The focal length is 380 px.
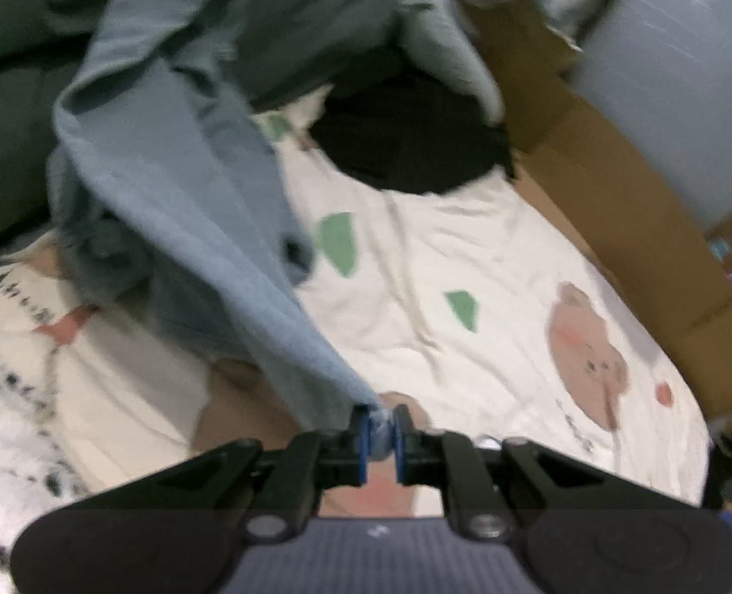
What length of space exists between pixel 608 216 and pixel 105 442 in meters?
0.861

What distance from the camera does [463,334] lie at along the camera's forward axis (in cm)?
41.6

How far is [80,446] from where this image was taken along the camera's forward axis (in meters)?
0.232

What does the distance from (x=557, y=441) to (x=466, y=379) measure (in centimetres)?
15.8

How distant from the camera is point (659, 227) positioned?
53.8 cm

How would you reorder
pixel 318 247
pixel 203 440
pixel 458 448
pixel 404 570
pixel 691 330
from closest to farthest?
1. pixel 404 570
2. pixel 458 448
3. pixel 203 440
4. pixel 318 247
5. pixel 691 330

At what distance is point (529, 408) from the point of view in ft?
1.320

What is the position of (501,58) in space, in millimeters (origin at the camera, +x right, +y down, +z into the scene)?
(273, -499, 618)

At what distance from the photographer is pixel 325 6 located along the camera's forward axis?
398 mm

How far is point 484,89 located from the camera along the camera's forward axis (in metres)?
0.511

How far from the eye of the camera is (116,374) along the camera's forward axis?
276mm

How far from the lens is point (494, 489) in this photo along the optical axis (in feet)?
0.214

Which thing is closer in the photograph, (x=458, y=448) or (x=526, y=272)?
(x=458, y=448)

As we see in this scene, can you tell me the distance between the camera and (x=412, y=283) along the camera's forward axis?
42.9 cm

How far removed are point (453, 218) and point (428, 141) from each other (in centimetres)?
11.6

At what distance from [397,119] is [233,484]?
516 mm

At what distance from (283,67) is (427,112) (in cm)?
21.4

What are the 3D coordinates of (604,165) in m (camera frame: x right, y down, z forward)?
(0.467, -0.266, 0.592)

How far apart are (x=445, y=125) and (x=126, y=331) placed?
0.481 m

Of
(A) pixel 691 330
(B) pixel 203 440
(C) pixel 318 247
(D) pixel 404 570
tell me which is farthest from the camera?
(A) pixel 691 330

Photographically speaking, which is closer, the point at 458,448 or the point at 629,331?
the point at 458,448

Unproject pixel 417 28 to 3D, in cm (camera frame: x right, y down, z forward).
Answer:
(7.4, -42.0, 46.5)
